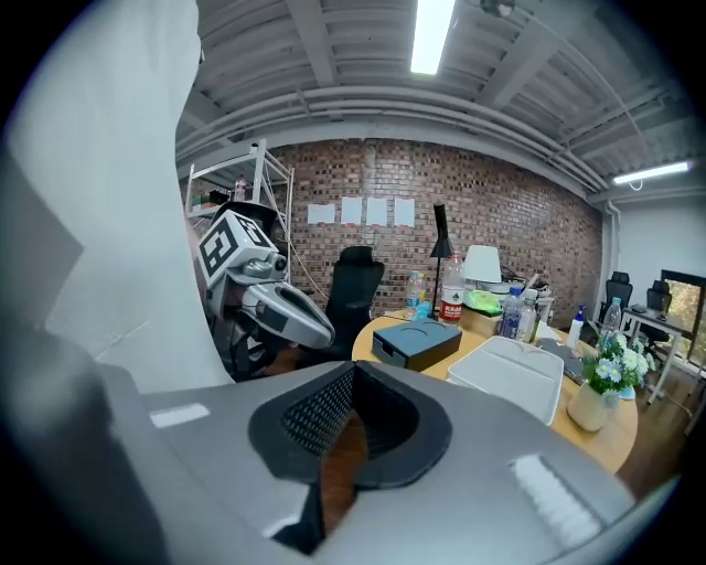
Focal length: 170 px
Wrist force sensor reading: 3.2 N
Query: Depth reading at the dark blue box located at (418,341)? I need it in metres.
Result: About 0.41 m
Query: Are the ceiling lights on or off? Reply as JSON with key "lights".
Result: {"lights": "on"}
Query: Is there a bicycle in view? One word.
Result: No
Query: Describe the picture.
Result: A fisheye view of a room with a brick wall, office chairs and a round wooden table holding bottles, a dark box, a white tray and a vase of flowers.
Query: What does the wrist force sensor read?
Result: The wrist force sensor reads 3.2 N.
Query: If I'm looking through this camera, how far away is point (504,340)? I need it in metres.
Result: About 0.34 m
